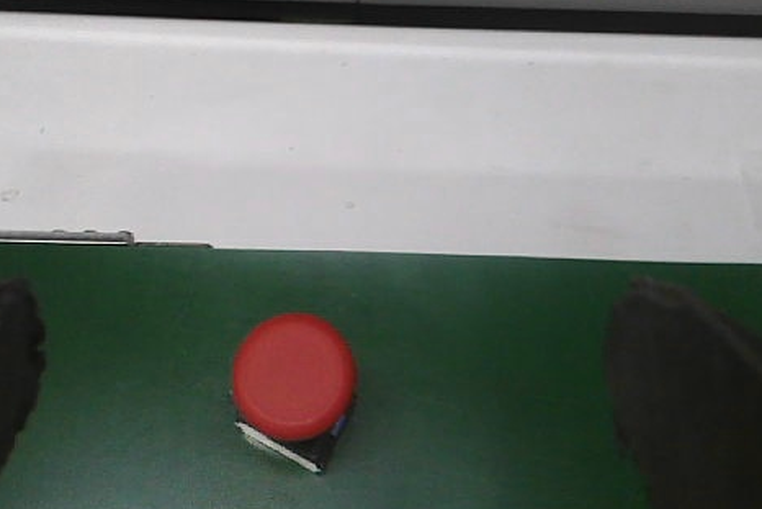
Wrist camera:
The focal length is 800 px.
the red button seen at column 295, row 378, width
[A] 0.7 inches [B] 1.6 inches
B
